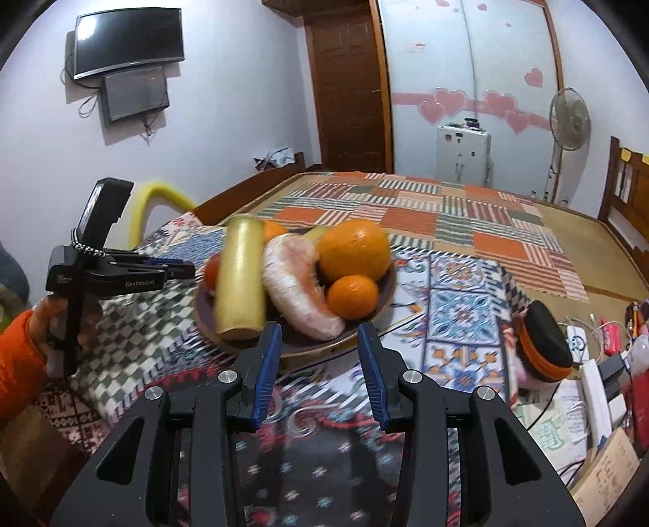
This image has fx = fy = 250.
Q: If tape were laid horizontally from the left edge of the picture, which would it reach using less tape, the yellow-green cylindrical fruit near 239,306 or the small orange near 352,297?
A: the yellow-green cylindrical fruit
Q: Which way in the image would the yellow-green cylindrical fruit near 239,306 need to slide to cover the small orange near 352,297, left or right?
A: right
